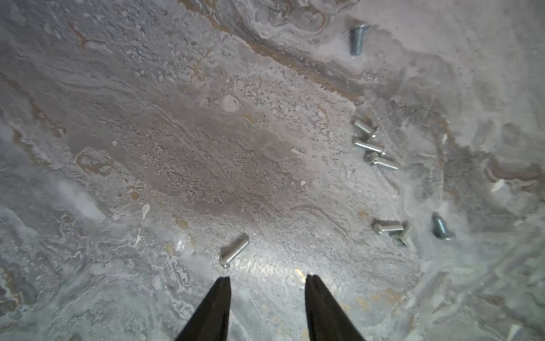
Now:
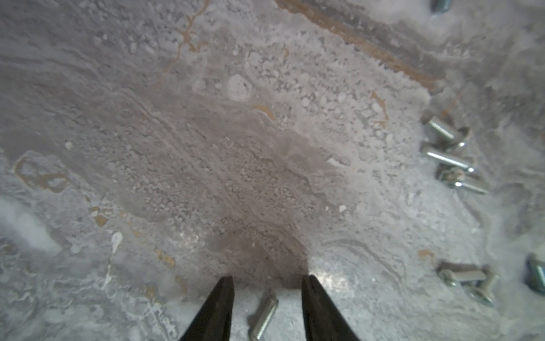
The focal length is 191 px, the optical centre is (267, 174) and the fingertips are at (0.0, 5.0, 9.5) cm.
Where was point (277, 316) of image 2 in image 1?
[261, 263]
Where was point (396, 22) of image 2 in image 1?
[329, 61]
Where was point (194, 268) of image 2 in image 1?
[201, 229]
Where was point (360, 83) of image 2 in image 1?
[309, 99]
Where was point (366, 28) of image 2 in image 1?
[311, 64]
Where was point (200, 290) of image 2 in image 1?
[205, 245]
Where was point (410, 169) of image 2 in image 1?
[346, 155]
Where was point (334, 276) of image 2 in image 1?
[300, 231]
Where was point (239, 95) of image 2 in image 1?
[231, 108]
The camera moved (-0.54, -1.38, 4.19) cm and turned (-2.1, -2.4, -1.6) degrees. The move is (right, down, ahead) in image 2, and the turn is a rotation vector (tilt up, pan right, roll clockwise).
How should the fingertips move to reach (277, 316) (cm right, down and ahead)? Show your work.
In image 1: (261, 263)
Lens distortion: small
Without the rotation = (261, 263) rotated by (2.1, 2.4, 1.6) degrees = (267, 254)
Disparity in y = 254 - 316 = -62 px
Pixels from centre = 254 - 174 = 80 px
Depth = (focal length * move down - pixels from centre * move ahead) / disparity = (191 * (-1.38) - 80 * 4.19) / (-62) = (-263.58 - 335.2) / (-62) = -598.78 / (-62) = 9.7 cm
Right of the camera ≈ 0.5 cm
Down from the camera ≈ 6.7 cm
Offset = (right, down, depth) - fingertips = (0.5, 6.7, 9.7) - (0.0, 5.0, 9.5) = (0.5, 1.7, 0.2) cm
Would closing now pinch that exact spot? maybe
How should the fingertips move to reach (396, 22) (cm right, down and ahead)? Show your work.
In image 1: (329, 61)
Lens distortion: small
Without the rotation = (329, 61) rotated by (2.1, 2.4, 1.6) degrees = (343, 51)
Disparity in x = 343 - 396 = -53 px
Pixels from centre = 343 - 267 = 76 px
Depth = (focal length * move right - pixels from centre * move ahead) / disparity = (191 * (-0.54) - 76 * 4.19) / (-53) = (-103.14 - 318.44) / (-53) = -421.58 / (-53) = 8.0 cm
Right of the camera ≈ 5.3 cm
Down from the camera ≈ -5.9 cm
Offset = (right, down, depth) - fingertips = (5.3, -5.9, 8.0) - (0.0, 5.0, 9.5) = (5.3, -10.9, -1.5) cm
Would closing now pinch that exact spot? no
